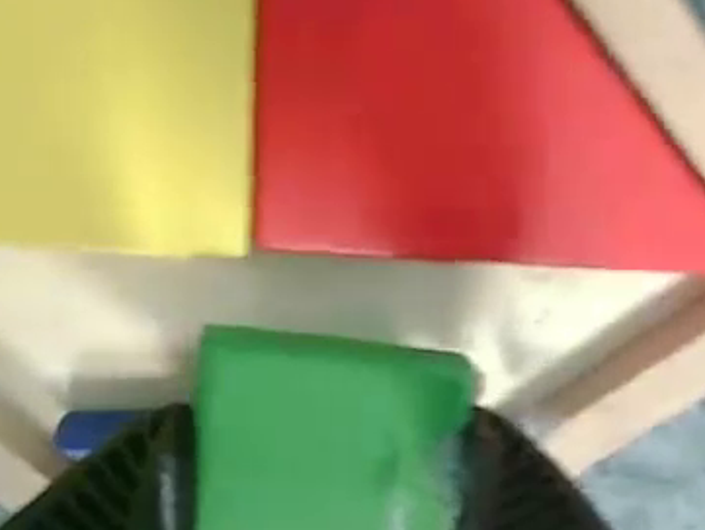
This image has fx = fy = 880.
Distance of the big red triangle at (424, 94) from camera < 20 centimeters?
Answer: Yes.
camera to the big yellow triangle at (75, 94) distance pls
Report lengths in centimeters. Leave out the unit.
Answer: 10.8
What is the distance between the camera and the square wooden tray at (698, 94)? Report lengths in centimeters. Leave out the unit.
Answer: 11.2
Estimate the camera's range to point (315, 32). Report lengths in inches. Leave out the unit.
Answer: 4.2
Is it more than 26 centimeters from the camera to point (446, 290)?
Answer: No.
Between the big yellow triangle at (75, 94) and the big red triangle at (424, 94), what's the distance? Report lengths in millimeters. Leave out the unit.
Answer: 43
